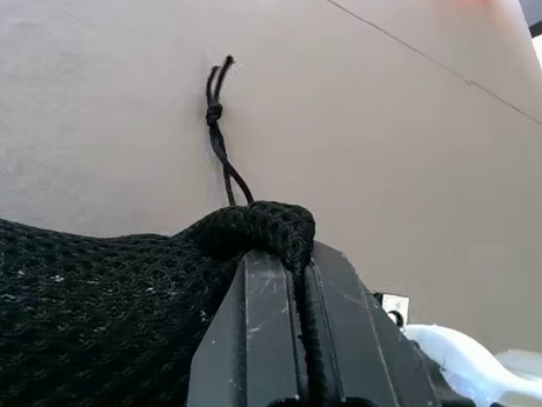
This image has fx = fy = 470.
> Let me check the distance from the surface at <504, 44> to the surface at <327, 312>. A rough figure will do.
roughly 56 centimeters
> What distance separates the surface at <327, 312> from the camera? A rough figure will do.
roughly 7 centimeters
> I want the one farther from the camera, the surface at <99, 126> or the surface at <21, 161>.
the surface at <99, 126>
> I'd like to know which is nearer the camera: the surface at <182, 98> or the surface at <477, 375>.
the surface at <477, 375>
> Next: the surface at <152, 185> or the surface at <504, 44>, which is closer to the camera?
the surface at <152, 185>
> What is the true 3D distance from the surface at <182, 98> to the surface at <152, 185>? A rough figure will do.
roughly 4 centimeters
